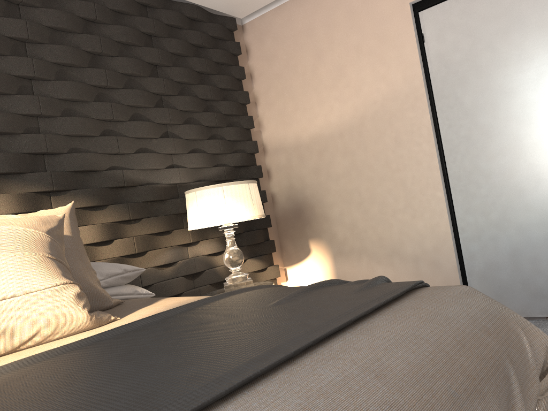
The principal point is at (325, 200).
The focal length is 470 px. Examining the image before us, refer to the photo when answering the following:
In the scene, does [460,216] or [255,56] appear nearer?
[460,216]

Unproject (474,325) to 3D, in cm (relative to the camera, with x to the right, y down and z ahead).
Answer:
(36, 30, 112)

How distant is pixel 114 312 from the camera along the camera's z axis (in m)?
1.70

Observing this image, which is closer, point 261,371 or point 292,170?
point 261,371

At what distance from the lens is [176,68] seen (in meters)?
3.20

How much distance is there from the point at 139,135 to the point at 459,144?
2.00 m

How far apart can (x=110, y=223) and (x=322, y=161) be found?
5.14ft

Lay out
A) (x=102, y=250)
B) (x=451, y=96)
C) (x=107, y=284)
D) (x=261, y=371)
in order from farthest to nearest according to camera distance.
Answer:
(x=451, y=96), (x=102, y=250), (x=107, y=284), (x=261, y=371)

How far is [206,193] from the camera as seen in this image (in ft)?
8.66

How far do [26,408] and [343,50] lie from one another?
3061mm

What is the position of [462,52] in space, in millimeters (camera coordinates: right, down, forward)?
(856, -929, 2952)

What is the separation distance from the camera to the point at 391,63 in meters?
3.18

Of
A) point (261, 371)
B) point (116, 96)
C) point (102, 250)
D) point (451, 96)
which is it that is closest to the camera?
point (261, 371)

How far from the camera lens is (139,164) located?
2858 mm

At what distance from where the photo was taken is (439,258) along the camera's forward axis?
3101 millimetres

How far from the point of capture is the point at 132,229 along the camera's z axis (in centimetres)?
279

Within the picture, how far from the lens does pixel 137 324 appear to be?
1.24m

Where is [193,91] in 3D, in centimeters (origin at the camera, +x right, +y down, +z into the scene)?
(-93, -77, 332)

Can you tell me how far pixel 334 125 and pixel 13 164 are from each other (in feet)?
6.65

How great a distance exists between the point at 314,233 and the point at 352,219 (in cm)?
38

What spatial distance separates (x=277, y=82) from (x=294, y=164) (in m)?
0.67

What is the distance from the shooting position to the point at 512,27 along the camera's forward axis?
2769 millimetres

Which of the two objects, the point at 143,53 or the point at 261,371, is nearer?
the point at 261,371
